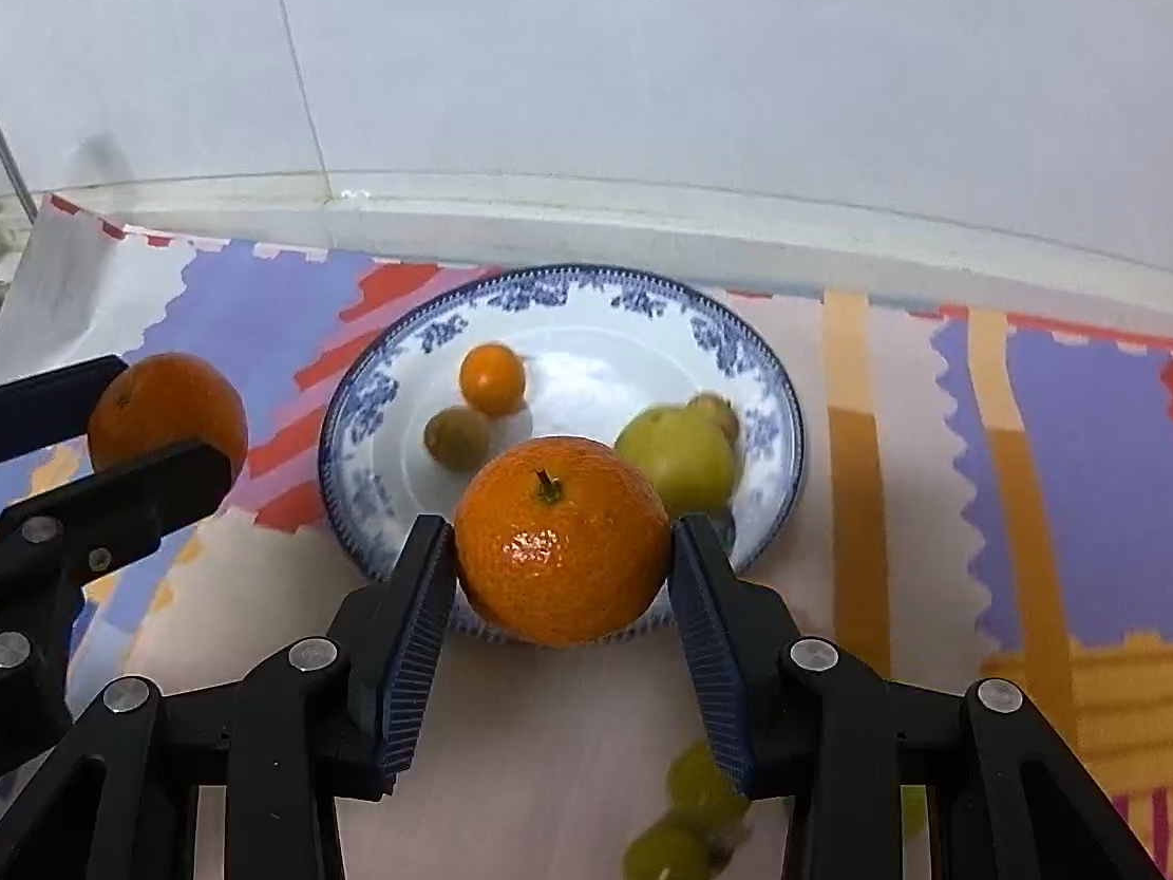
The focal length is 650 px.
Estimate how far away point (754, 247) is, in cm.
33.7
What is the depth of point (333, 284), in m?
0.392
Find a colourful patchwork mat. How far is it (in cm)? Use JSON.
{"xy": [1080, 455], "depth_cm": 25.5}
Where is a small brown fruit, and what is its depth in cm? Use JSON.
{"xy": [457, 435], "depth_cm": 27.7}
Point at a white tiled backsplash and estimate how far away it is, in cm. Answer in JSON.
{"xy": [658, 52], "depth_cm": 29.2}
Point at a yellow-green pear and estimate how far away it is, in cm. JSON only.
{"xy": [680, 455], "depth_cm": 23.2}
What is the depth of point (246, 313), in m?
0.384
